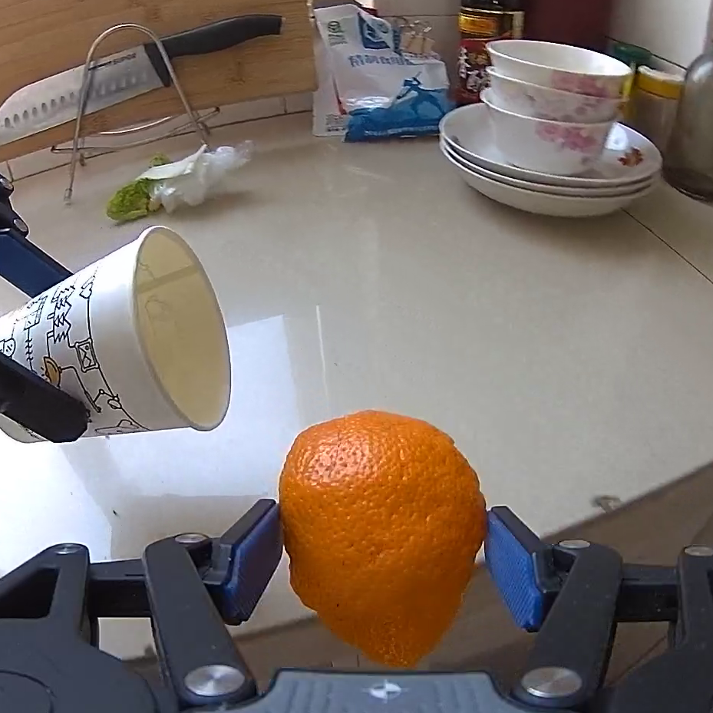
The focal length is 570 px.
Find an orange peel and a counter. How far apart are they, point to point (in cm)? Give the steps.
Orange peel: pixel (382, 533), depth ≈ 12.6 cm
Counter: pixel (482, 333), depth ≈ 31.3 cm
Offset across the image ≈ 8.2 cm
Depth offset = 31.3 - 12.6 = 18.7 cm
Total distance = √(offset across the image² + depth offset²) = √(8.2² + 18.7²) = 20.4 cm
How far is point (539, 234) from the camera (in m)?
0.39
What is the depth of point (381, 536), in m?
0.12
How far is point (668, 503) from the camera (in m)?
0.25
